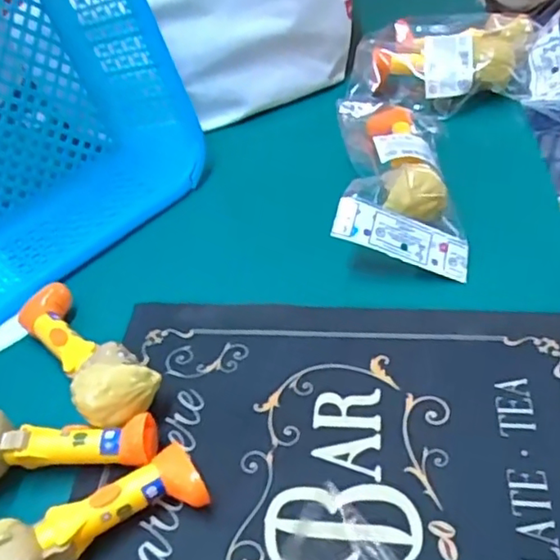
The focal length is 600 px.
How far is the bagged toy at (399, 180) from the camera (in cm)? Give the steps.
Edge pixels: (341, 99), (464, 283)
Real span: about 16.5 cm
Span in the image = sqrt((464 - 341)^2 + (283 - 99)^2) = 221 px
Distance = focal length * real span / span in the image = 600 * 16.5 / 221 = 44.8 cm
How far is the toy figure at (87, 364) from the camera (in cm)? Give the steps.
Edge pixels: (28, 299), (146, 411)
Real span: about 10.0 cm
Span in the image = sqrt((146 - 28)^2 + (411 - 299)^2) = 163 px
Distance = focal length * real span / span in the image = 600 * 10.0 / 163 = 36.8 cm
